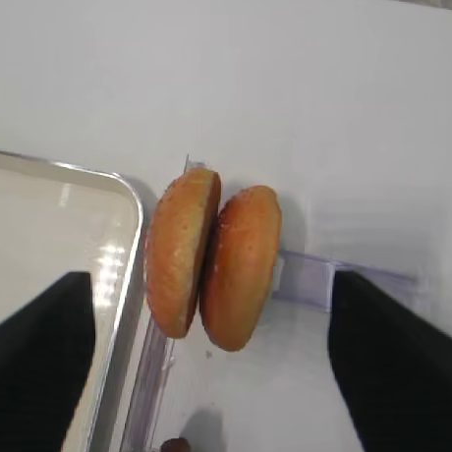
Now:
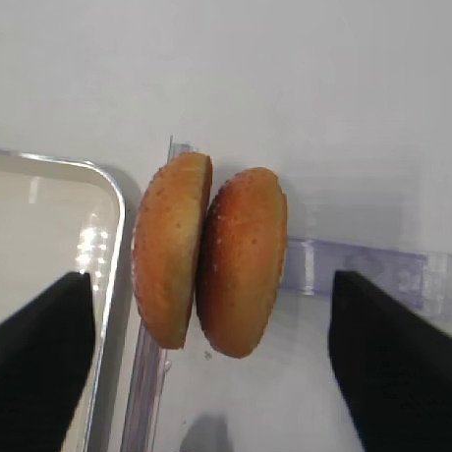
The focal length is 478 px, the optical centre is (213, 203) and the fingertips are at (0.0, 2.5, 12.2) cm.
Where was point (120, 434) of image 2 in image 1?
[124, 419]
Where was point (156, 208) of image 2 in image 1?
[167, 213]
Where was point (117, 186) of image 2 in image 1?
[138, 195]
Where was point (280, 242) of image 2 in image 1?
[273, 249]
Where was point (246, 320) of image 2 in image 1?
[240, 316]
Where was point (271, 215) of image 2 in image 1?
[266, 225]
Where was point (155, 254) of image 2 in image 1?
[164, 250]
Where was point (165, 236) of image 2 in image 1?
[173, 236]
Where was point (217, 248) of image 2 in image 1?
[219, 251]
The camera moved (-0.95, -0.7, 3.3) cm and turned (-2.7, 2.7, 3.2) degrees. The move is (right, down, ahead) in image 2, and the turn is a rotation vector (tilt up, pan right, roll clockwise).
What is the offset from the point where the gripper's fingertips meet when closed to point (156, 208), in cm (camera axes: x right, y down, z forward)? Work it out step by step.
Same point in image 1: (167, 213)
Lens distortion: small, but the point shifts too little to triangulate reliably
Estimated depth ≈ 19.9 cm
Right of the camera = (x - centre x) × depth / focal length = (156 - 213) × 19.9 / 478 = -2.4 cm
Down from the camera = (y - centre y) × depth / focal length = (208 - 203) × 19.9 / 478 = 0.2 cm
Offset = (right, down, depth) - fingertips = (-2.4, 0.2, 19.9) - (0.0, 2.5, 12.2) = (-2.4, -2.3, 7.7) cm
Would closing now pinch that exact spot? no
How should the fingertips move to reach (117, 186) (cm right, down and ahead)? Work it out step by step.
Same point in image 1: (138, 195)
Lens distortion: small
Without the rotation = (138, 195) rotated by (2.7, -2.7, -3.2) degrees = (114, 177)
Parallax in y = 177 - 186 = -9 px, too small to triangulate
Estimated depth ≈ 27.9 cm
Right of the camera = (x - centre x) × depth / focal length = (117 - 213) × 27.9 / 478 = -5.6 cm
Down from the camera = (y - centre y) × depth / focal length = (186 - 203) × 27.9 / 478 = -1.0 cm
Offset = (right, down, depth) - fingertips = (-5.6, -1.0, 27.9) - (0.0, 2.5, 12.2) = (-5.6, -3.5, 15.7) cm
Would closing now pinch that exact spot? no
